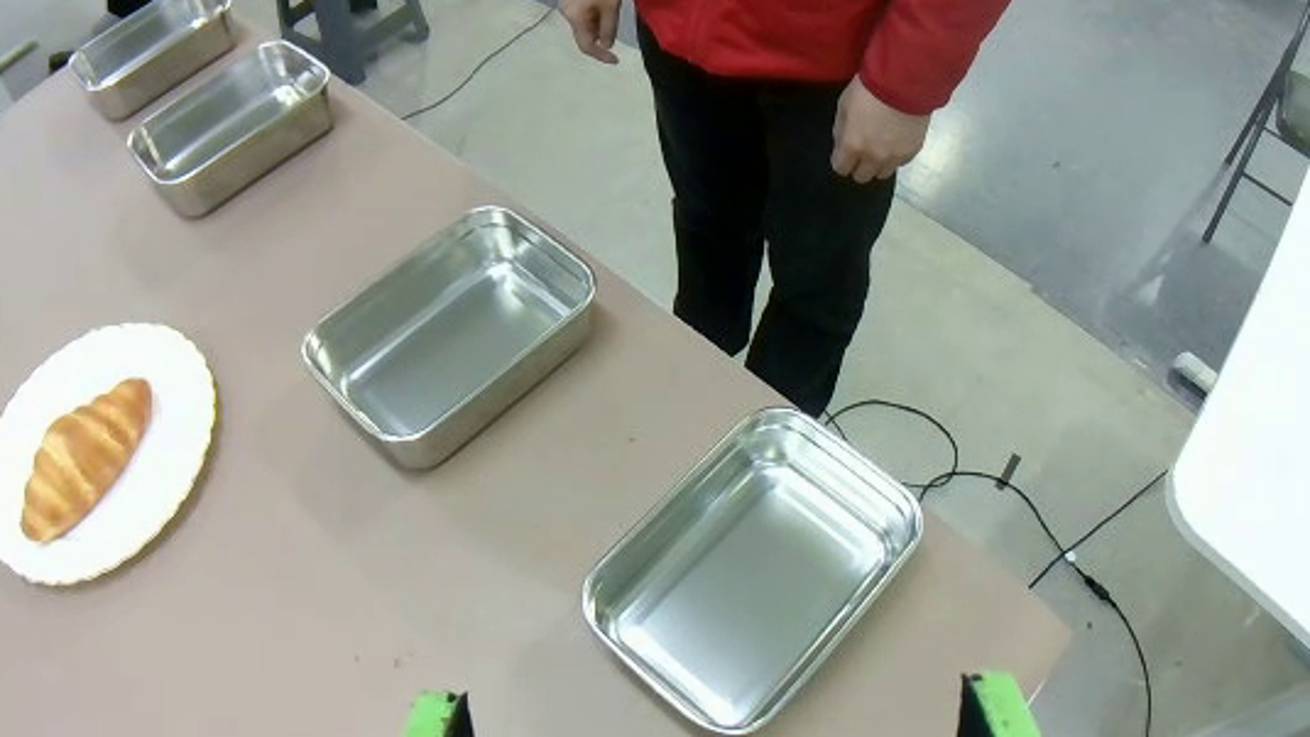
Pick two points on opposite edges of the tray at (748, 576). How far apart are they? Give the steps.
Real span ≈ 13.0 cm
Edge pixels: (678, 488), (835, 645)
Apparent span = √((835 − 678)² + (645 − 488)²) = 222 px
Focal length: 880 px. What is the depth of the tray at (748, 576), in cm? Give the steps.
Depth = focal length × real span / apparent span = 880 × 13.0 / 222 = 51.5 cm
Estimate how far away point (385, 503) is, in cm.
56.4
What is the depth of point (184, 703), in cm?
49.2
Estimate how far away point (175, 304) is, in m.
0.647
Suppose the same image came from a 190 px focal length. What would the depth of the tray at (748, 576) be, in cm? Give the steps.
Depth = focal length × real span / apparent span = 190 × 13.0 / 222 = 11.1 cm
